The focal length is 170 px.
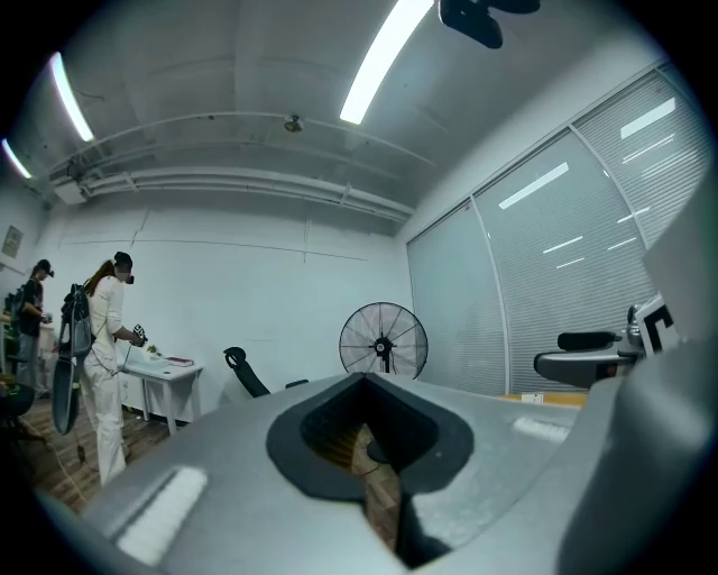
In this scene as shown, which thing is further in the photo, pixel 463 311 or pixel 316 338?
pixel 316 338

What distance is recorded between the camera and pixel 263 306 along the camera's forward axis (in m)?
1.603

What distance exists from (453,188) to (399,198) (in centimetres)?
99.1

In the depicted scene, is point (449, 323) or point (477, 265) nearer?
point (477, 265)

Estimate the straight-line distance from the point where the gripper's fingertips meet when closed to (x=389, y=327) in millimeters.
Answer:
1349

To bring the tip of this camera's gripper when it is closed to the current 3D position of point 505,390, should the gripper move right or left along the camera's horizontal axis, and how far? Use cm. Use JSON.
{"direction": "right", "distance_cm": 104.8}

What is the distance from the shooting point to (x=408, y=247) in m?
2.158

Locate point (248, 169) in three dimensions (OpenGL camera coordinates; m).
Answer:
(-1.134, 1.217, -1.283)

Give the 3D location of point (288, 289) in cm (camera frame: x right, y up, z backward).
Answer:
(-79.6, 1.8, -174.8)

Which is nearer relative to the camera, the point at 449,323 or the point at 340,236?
the point at 449,323

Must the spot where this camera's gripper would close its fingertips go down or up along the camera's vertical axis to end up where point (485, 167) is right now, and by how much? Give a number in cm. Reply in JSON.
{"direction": "up", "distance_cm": 114.6}

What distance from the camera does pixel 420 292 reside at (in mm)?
1935

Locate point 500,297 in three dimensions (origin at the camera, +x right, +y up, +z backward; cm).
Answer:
(103.9, -4.6, -106.4)

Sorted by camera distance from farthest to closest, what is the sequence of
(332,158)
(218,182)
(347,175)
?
(347,175) → (332,158) → (218,182)

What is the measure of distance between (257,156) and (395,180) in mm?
1933

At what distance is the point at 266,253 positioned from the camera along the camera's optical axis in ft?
5.659

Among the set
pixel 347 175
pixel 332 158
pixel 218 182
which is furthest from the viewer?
pixel 347 175

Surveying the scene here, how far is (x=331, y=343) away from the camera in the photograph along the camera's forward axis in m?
1.788

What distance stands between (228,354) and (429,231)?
2.267 metres

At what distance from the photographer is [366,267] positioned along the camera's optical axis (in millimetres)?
2176

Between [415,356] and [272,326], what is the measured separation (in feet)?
4.592

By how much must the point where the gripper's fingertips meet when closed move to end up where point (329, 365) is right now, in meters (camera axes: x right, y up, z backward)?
(-0.365, -0.754, -1.614)

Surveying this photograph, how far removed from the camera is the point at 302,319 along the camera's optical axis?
1732 millimetres

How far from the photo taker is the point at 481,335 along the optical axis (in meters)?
1.197

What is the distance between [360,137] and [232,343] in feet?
9.176

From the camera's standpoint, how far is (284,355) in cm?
157.8

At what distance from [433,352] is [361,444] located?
3.894 feet
